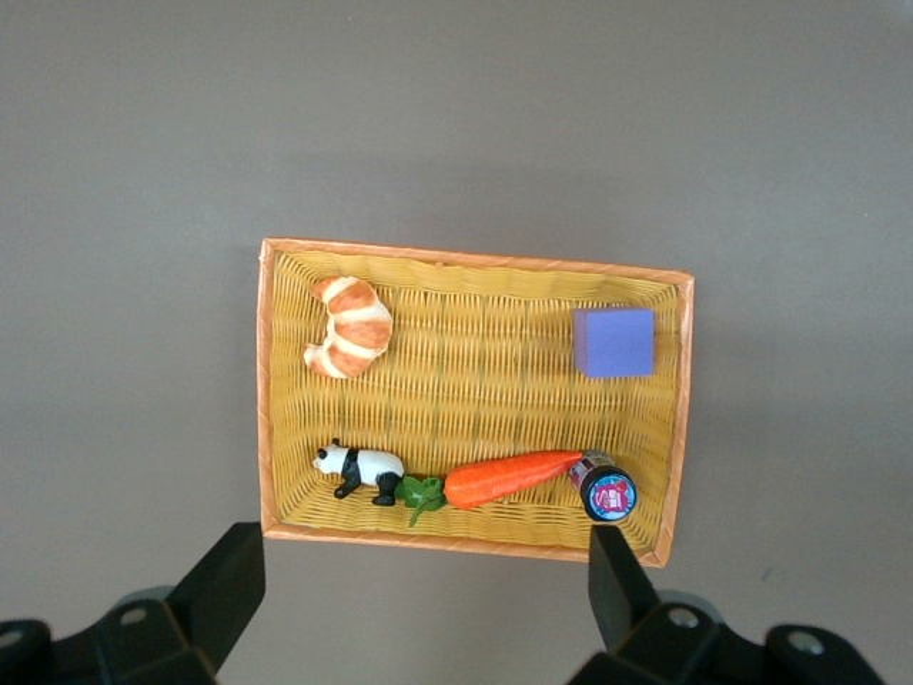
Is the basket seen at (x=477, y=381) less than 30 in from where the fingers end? Yes.
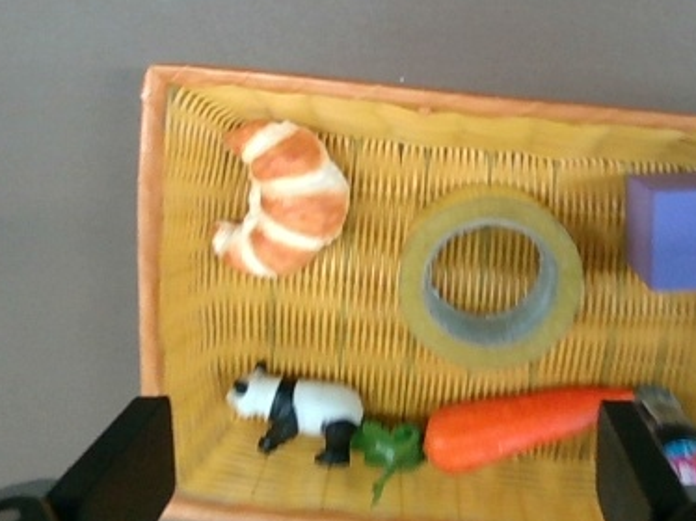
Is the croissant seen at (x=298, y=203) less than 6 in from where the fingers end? No.
